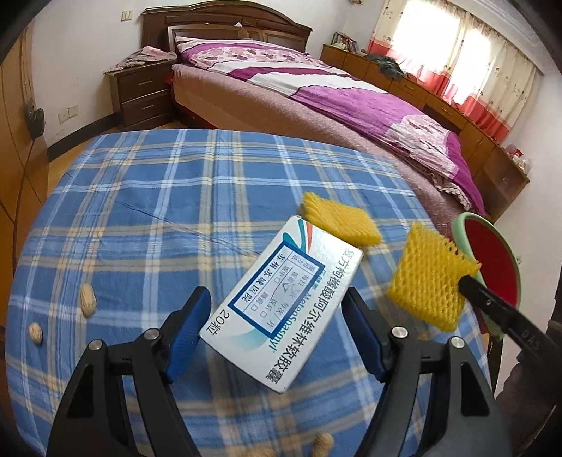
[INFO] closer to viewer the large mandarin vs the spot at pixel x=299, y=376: Not in frame
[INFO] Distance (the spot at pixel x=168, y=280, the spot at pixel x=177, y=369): 10cm
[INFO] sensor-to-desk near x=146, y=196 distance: 20cm
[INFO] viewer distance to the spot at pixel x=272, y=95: 82cm
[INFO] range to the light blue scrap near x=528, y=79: Not in this picture
